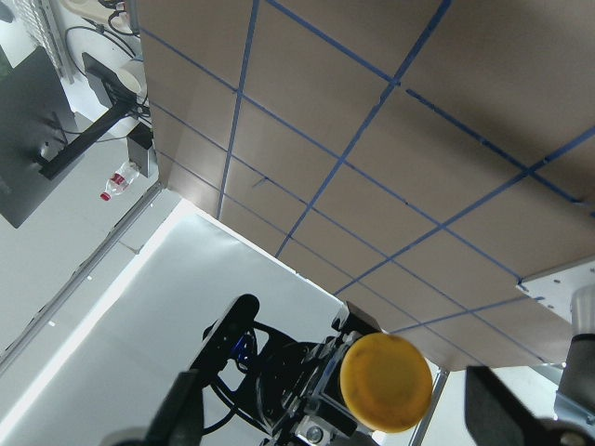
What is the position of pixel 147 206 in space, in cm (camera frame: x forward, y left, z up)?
(144.3, 50.7, 5.5)

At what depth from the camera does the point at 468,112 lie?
61.3 centimetres

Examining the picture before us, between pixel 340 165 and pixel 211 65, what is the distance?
12.45 inches

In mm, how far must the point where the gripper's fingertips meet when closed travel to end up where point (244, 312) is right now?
220

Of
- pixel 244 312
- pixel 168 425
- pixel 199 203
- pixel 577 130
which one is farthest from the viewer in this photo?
pixel 199 203

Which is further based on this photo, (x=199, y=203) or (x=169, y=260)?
(x=169, y=260)

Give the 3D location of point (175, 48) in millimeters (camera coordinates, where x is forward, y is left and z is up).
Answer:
(844, 243, 341)

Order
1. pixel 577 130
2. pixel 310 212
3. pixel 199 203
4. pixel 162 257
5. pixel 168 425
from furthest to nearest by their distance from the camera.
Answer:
pixel 162 257, pixel 199 203, pixel 310 212, pixel 577 130, pixel 168 425

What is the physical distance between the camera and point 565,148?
1.891 ft

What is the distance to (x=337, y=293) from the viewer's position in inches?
57.51

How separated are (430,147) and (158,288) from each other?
2.086m

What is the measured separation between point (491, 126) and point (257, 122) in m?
0.466

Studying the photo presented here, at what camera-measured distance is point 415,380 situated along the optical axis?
0.182 m

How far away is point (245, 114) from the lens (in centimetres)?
89.7

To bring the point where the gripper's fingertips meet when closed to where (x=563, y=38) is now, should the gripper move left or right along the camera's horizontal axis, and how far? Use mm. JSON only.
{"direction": "right", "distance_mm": 277}

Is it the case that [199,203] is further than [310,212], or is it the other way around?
[199,203]

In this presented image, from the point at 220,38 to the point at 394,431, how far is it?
729mm

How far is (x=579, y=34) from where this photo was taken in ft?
1.504

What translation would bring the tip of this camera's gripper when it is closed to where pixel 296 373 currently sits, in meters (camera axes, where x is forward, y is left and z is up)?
(0.175, 0.014, -0.059)

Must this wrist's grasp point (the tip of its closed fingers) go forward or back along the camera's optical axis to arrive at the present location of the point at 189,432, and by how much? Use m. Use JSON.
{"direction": "back", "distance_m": 0.033}

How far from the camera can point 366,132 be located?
754mm

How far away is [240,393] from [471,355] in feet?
3.690

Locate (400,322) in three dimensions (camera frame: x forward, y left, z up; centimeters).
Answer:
(138.1, -32.2, -31.9)

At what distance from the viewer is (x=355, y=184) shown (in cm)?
89.5

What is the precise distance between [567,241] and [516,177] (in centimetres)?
15.7

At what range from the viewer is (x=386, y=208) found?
0.910 meters

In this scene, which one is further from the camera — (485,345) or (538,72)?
(485,345)
